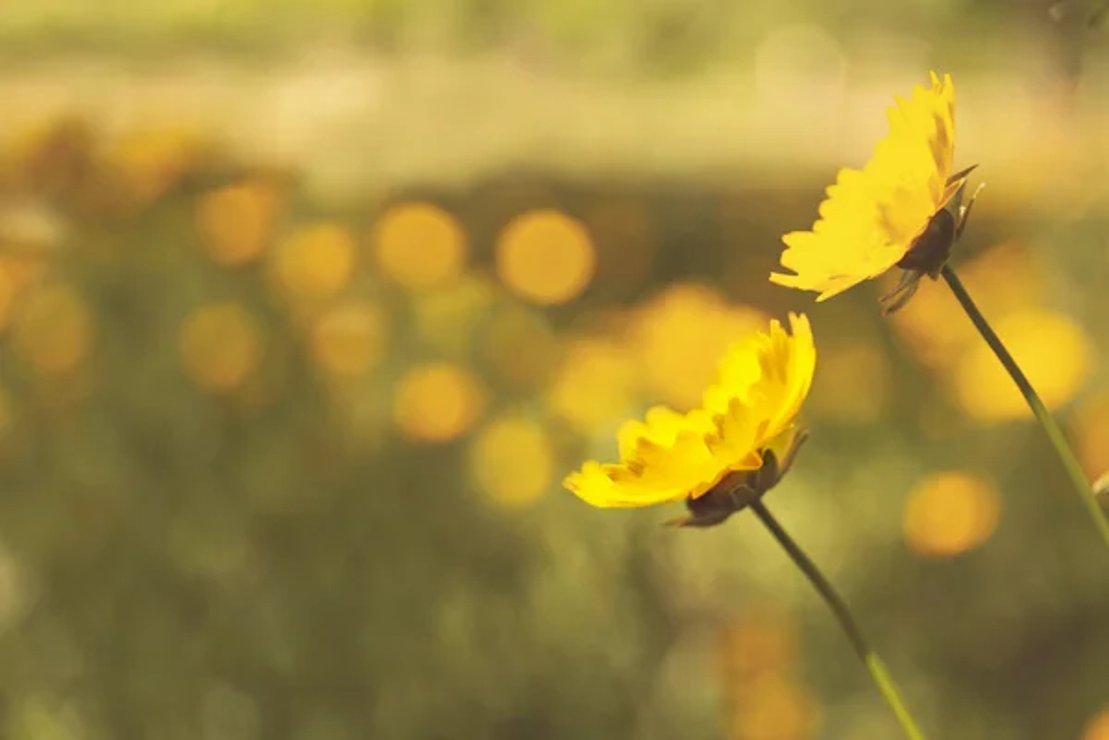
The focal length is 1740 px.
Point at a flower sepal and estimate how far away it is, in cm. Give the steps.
Position in the image: (742, 485)
Opposite edges: (670, 526), (806, 437)
Size in pixels = √((806 − 670)² + (526 − 437)²) = 163 px
Real size ≈ 2.8 cm
Distance = focal length × real size ÷ size in pixels = 1740 × 2.8 ÷ 163 = 29.9 cm
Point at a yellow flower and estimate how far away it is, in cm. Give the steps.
Position in the image: (712, 428)
Opposite edges: (596, 505), (816, 357)
Size in pixels = √((816 − 596)² + (505 − 357)²) = 265 px
Real size ≈ 4.5 cm
Distance = focal length × real size ÷ size in pixels = 1740 × 4.5 ÷ 265 = 29.5 cm
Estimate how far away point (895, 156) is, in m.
0.30
